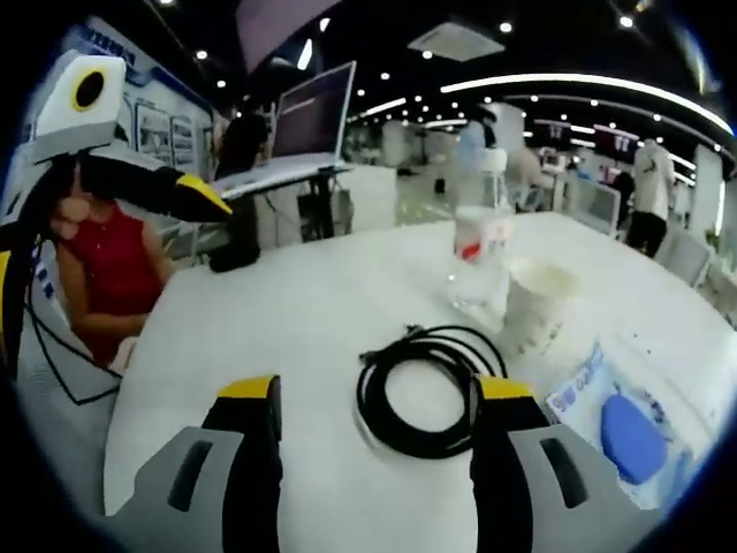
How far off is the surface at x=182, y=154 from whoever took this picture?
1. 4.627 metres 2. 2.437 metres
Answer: 2.
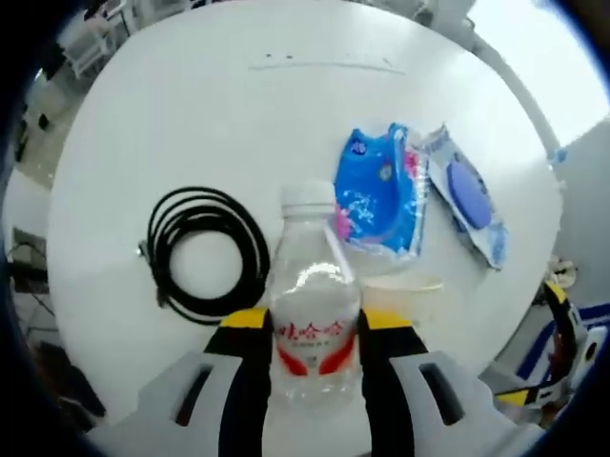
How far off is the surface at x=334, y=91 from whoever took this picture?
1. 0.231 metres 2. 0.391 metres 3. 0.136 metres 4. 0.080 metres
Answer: 1.
